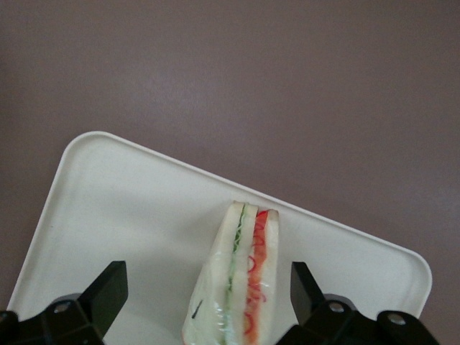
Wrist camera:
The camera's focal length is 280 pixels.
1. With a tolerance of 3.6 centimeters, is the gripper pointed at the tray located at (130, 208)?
no
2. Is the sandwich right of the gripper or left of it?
right
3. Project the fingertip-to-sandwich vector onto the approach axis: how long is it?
3.2 centimeters
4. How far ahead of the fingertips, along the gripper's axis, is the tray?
10.6 centimeters
